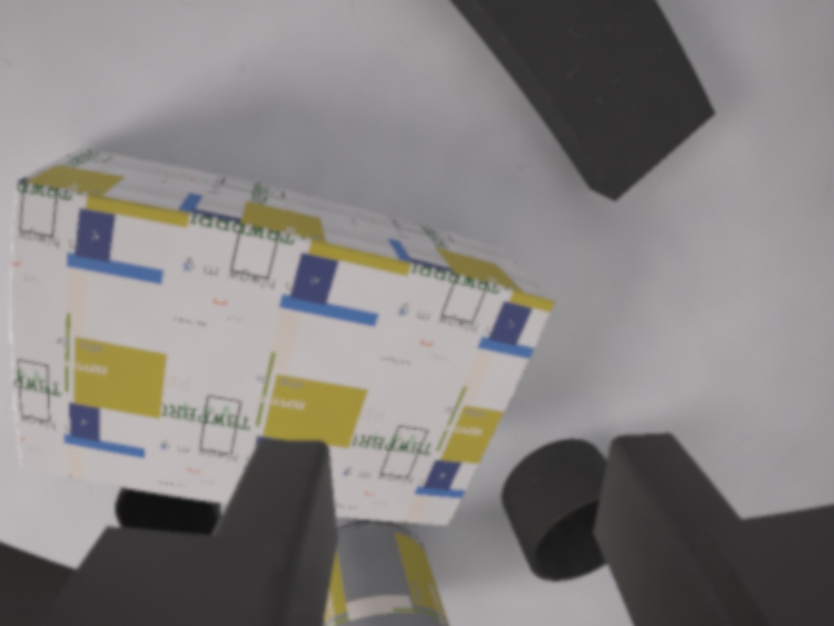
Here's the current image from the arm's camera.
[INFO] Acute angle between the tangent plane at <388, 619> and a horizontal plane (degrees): 90
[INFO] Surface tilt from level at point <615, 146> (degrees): 0
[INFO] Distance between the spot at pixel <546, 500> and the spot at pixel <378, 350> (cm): 13.5
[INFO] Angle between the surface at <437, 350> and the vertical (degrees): 90
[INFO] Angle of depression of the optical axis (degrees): 61
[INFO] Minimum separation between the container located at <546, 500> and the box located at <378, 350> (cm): 5.8
